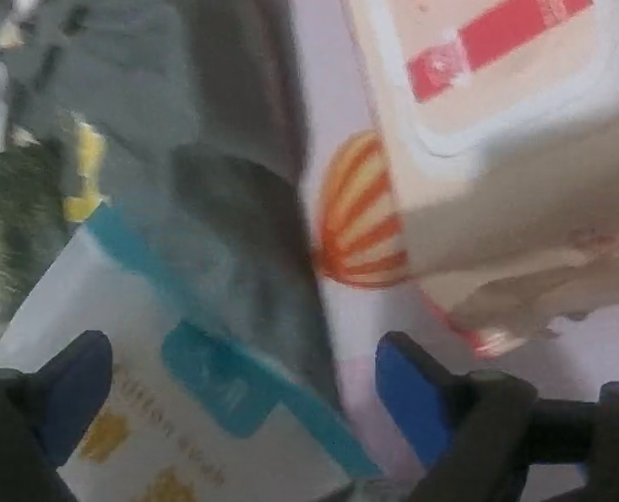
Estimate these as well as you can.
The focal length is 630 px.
camera proximity the point at column 499, row 424 vs the point at column 237, row 278 = point at column 499, row 424
camera proximity the point at column 558, row 80 vs the point at column 233, row 36 = point at column 558, row 80
camera proximity the point at column 266, row 132 vs the point at column 388, row 16 = point at column 388, row 16
